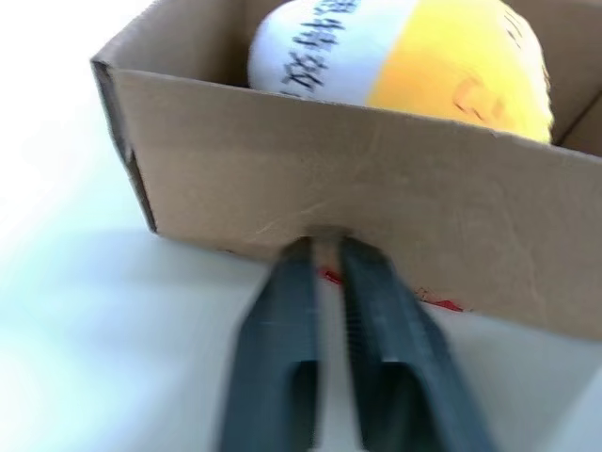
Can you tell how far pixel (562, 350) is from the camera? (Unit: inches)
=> 4.4
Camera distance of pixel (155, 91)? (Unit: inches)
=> 2.9
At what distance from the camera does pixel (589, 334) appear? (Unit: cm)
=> 11.0
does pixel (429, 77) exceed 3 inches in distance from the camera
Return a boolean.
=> true
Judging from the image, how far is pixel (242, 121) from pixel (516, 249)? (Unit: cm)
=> 6.9
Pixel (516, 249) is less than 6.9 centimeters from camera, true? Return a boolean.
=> false
